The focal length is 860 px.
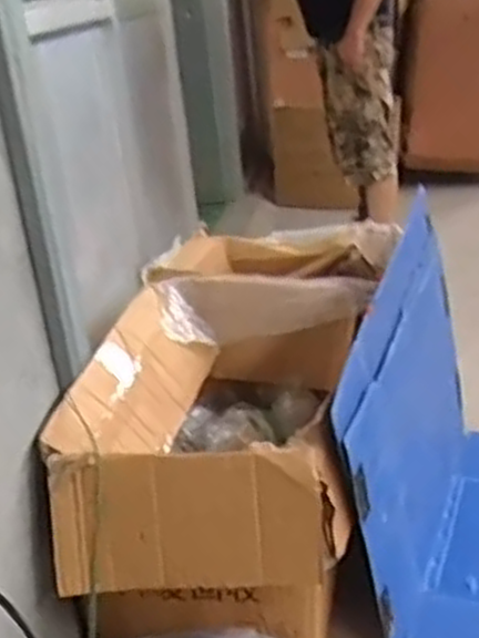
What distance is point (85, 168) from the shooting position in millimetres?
2253

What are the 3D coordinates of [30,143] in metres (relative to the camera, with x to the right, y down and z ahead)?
(-0.334, -0.280, 1.408)

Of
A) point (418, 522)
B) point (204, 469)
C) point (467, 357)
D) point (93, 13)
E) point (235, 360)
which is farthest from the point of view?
point (467, 357)

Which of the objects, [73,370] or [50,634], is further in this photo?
[73,370]

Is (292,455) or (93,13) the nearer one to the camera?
(292,455)

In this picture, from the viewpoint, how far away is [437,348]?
1.892 metres

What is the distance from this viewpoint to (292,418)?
1.766 m

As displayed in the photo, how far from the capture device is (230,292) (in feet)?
6.024

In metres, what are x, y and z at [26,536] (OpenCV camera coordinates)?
(-0.324, 0.331, 1.305)

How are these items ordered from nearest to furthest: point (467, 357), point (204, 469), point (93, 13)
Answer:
point (204, 469), point (93, 13), point (467, 357)

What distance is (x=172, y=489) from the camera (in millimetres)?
1306

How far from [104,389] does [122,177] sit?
0.961 metres

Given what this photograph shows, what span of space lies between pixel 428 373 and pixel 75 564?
87.0 cm

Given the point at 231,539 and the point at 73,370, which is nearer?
the point at 231,539

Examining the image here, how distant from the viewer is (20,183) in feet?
4.581

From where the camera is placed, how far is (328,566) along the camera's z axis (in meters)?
1.323

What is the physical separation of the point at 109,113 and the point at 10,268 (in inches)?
40.78

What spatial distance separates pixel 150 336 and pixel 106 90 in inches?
34.40

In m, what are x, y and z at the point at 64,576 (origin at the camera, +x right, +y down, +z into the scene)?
(-0.270, 0.399, 1.325)

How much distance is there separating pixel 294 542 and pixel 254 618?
0.179 metres

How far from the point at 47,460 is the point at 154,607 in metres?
0.292

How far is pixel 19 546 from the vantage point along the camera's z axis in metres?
1.290

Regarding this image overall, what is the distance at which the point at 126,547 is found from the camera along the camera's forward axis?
1327 mm
